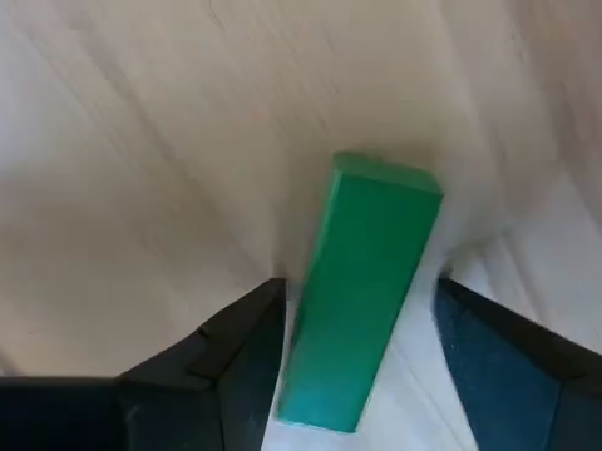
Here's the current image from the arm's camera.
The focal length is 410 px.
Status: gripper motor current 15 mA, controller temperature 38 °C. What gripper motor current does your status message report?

15 mA

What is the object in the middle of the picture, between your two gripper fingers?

A green rectangular block

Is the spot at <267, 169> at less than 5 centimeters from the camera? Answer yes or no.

no

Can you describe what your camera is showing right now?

A green rectangular block lies on a pale wooden surface between two dark gripper fingers.

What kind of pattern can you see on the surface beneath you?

Streaky wood grain

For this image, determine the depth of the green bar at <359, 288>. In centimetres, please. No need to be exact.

9 centimeters

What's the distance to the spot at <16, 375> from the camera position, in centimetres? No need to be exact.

13 centimeters

